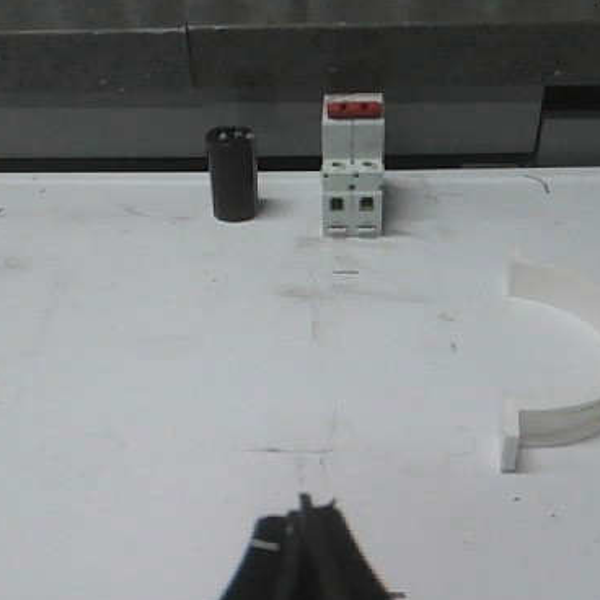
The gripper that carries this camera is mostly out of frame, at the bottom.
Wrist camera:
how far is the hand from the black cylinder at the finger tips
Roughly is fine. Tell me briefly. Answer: 391 millimeters, roughly.
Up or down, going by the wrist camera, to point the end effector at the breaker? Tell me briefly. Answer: Up, in the camera frame.
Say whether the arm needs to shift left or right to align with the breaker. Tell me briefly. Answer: right
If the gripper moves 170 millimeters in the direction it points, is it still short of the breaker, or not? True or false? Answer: True.
